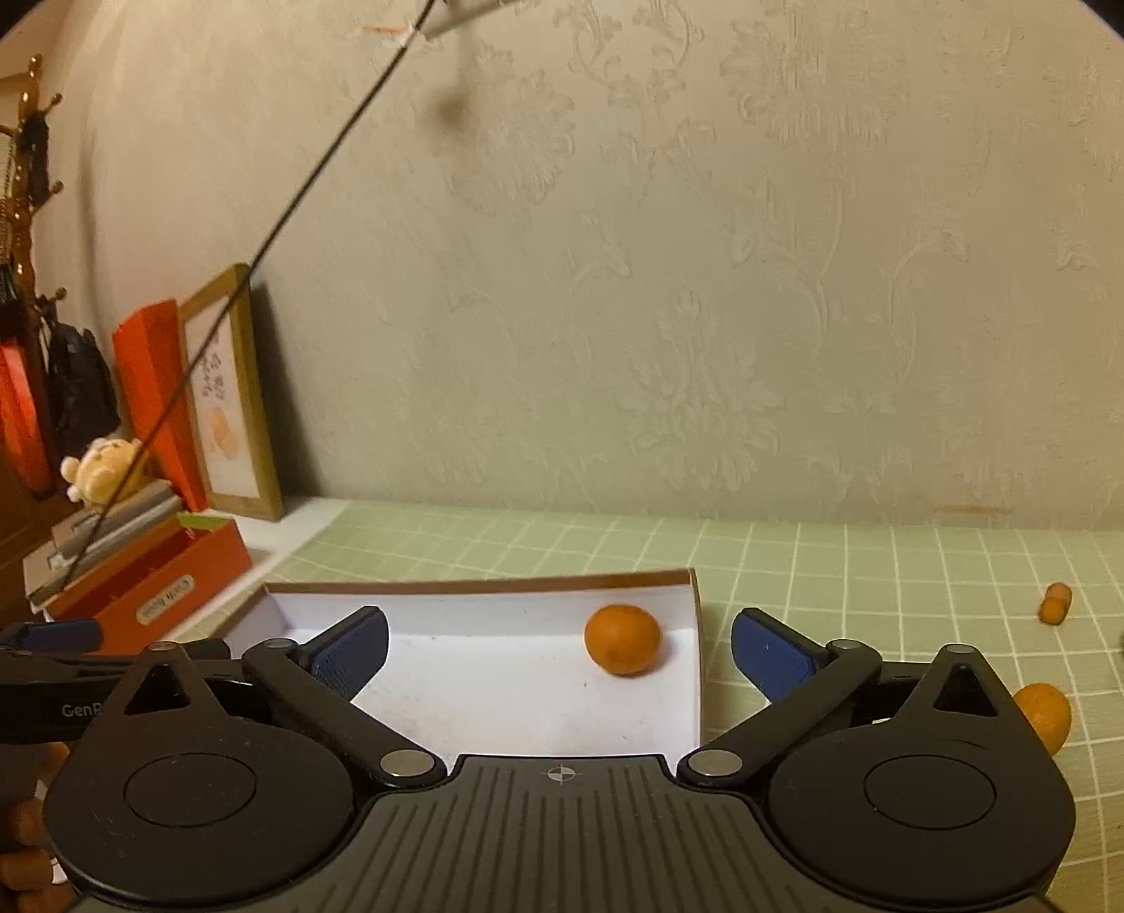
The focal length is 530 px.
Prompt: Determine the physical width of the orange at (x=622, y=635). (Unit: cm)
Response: I'd put it at 4.1 centimeters.

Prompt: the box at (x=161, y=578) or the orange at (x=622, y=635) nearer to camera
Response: The orange, I think.

